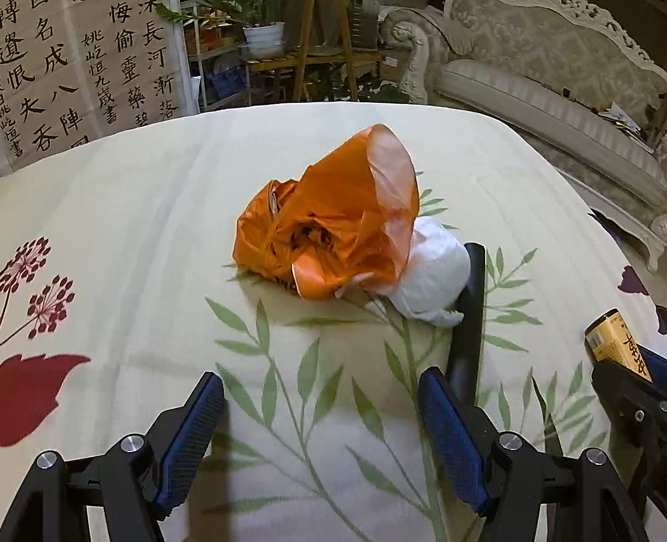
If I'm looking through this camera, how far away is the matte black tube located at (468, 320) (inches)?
5.1 inches

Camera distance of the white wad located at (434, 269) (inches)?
4.6 inches

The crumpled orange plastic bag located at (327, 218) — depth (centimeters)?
11.4 centimeters

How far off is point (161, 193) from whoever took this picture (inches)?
7.8 inches

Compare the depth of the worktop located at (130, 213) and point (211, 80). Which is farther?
Point (211, 80)

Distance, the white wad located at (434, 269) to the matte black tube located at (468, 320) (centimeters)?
3.1 centimeters

